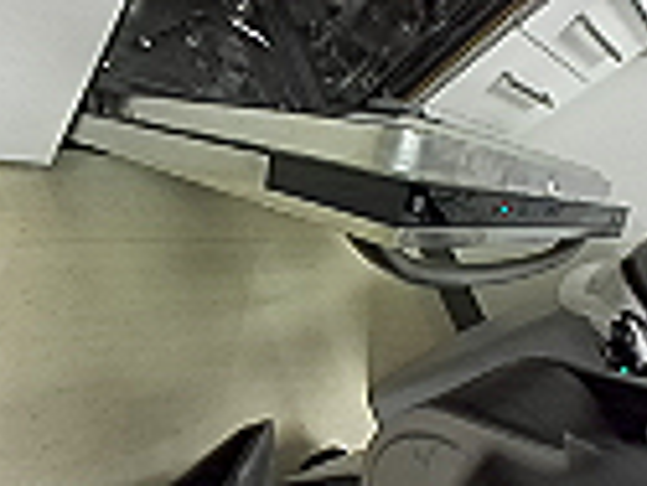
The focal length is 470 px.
Input: Need depth of point (328, 447) from the camera.
A) 71.1 cm
B) 101.1 cm
C) 50.0 cm
D) 143.7 cm
Output: B
Input: I'm trying to tell which is farther from the camera, point (509, 85) or point (282, 157).
A) point (282, 157)
B) point (509, 85)
Output: B
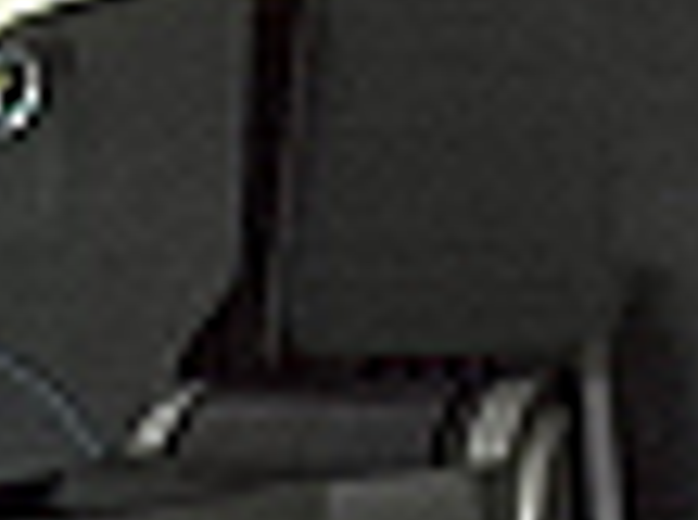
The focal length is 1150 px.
Input: Need depth of point (158, 310) from the camera.
A) 118.8 cm
B) 60.2 cm
Output: B
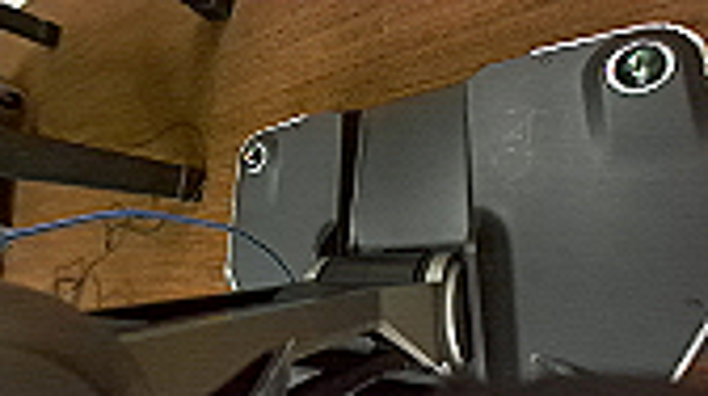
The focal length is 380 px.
Input: Need depth of point (343, 141) from the camera.
A) 34.8 cm
B) 20.7 cm
C) 58.6 cm
Output: C
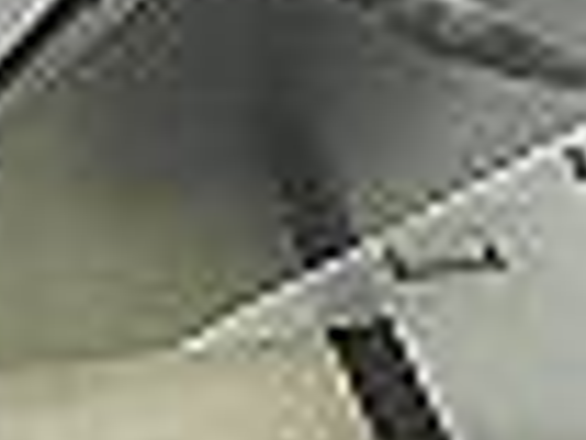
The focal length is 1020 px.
Input: Need depth of point (16, 84) from the camera.
A) 94.8 cm
B) 48.8 cm
C) 12.9 cm
D) 25.1 cm
Output: B
